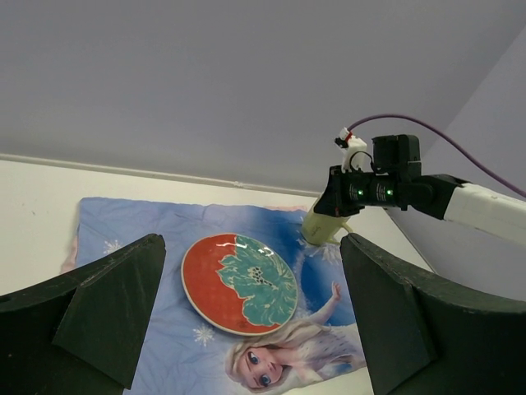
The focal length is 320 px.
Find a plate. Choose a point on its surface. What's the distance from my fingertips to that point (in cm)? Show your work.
Where the fingertips would meet: at (252, 237), depth ≈ 14.9 cm
Plate: at (240, 284), depth ≈ 57.4 cm
Forward = object depth − fingertip depth = 57.4 − 14.9 = 42.5 cm
Right of the fingertips ≈ -3.9 cm
Down from the fingertips ≈ 13.0 cm
Distance = √(forward² + right² + down²) = √(42.5² + (-3.9)² + 13.0²) = 44.6 cm
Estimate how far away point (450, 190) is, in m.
0.452
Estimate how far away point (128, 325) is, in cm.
11.1
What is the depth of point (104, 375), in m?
0.095
